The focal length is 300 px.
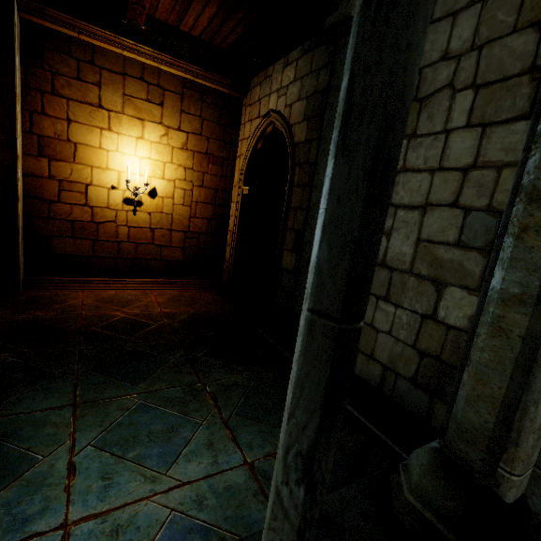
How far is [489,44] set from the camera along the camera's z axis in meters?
2.64

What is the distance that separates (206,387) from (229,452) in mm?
980

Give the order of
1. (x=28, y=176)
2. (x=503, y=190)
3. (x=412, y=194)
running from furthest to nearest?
1. (x=28, y=176)
2. (x=412, y=194)
3. (x=503, y=190)

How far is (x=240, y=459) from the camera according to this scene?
8.25 ft

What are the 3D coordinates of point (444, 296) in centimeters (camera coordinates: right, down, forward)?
(171, 26, 289)

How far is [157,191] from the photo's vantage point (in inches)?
259

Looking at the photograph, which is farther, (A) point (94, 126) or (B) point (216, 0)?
(A) point (94, 126)

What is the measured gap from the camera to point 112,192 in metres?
6.19

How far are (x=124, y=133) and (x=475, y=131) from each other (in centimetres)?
599

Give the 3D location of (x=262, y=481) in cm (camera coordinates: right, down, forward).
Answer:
(-6, 166, 233)

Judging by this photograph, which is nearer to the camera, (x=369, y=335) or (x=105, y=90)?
(x=369, y=335)

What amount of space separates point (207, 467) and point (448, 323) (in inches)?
99.2

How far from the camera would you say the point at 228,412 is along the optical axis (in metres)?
3.08

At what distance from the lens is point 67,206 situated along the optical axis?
588 cm

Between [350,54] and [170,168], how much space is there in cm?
672

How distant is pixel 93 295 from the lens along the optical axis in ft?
19.4

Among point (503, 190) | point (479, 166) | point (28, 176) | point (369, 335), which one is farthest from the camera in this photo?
point (28, 176)

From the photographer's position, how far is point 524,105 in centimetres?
239

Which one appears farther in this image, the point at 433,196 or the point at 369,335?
the point at 369,335

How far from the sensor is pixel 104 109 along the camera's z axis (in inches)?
229

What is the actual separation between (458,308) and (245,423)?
2.33 m

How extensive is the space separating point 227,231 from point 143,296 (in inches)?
99.5

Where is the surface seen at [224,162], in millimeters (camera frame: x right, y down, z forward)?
(-1075, -2536, 7139)
